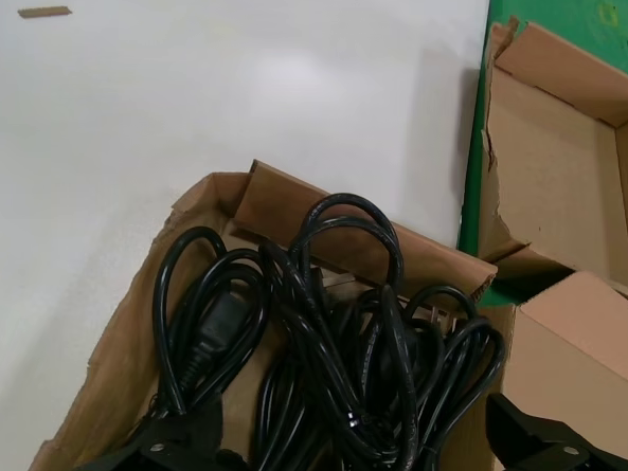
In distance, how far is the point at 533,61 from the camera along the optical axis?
0.411 meters

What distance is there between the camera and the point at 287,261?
8.82 inches

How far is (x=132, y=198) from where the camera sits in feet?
0.914

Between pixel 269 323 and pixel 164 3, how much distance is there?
0.282m

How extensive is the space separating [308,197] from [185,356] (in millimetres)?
113

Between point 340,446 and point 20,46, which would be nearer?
point 340,446

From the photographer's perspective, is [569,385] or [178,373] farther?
[569,385]

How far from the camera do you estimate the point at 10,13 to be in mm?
307

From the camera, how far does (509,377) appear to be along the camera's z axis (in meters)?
0.265

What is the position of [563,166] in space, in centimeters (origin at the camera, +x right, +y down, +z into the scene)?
(25.2, -6.9, 41.0)

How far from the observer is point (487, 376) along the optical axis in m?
0.245

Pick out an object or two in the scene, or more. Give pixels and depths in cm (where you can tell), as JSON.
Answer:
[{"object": "empty box", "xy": [555, 183], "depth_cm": 39.7}, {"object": "cords", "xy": [343, 351]}]

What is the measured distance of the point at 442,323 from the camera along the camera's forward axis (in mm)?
291

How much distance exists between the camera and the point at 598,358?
0.306 metres

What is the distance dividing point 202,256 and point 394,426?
0.479 ft

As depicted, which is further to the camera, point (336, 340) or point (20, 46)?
point (20, 46)

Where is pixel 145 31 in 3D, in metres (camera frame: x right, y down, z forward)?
(-0.134, -0.163, 0.332)

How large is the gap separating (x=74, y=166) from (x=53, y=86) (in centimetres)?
6.7
